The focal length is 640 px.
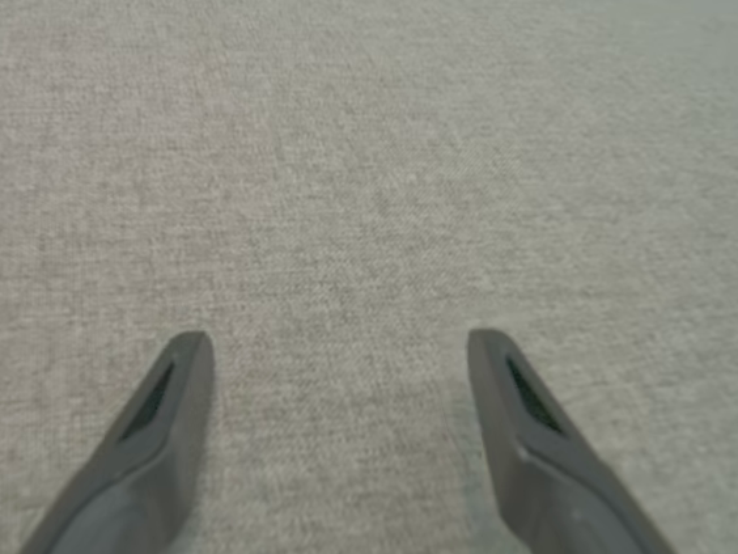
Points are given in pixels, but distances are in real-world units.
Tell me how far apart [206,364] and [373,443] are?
0.029 m

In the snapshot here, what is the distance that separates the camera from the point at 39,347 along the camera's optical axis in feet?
0.339

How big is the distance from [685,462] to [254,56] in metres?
0.146

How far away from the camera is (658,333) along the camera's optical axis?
0.431ft

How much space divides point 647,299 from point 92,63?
147mm

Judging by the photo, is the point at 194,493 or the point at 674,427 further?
the point at 674,427

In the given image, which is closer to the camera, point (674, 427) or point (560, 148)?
point (674, 427)

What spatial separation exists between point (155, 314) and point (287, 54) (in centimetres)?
10.4

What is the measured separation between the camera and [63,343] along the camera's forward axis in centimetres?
10.5

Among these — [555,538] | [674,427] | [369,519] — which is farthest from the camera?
[674,427]

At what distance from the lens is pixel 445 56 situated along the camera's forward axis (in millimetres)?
201

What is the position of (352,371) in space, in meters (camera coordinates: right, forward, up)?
(-0.003, 0.111, -0.016)

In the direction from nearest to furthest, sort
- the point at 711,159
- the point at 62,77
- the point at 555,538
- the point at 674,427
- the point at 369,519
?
the point at 555,538 → the point at 369,519 → the point at 674,427 → the point at 62,77 → the point at 711,159

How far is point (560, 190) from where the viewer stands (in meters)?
0.159

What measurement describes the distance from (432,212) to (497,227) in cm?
1.5

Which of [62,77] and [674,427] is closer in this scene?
[674,427]

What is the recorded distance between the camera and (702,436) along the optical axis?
117 millimetres

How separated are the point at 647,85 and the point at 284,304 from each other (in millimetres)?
157

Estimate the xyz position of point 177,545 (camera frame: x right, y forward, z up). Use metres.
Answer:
(-0.026, 0.087, -0.036)

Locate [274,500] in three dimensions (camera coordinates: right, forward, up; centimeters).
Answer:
(-1.4, 9.4, -3.2)

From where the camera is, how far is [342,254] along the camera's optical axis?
5.11 inches

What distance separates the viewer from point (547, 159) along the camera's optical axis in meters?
0.168

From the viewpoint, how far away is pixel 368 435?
4.09 inches
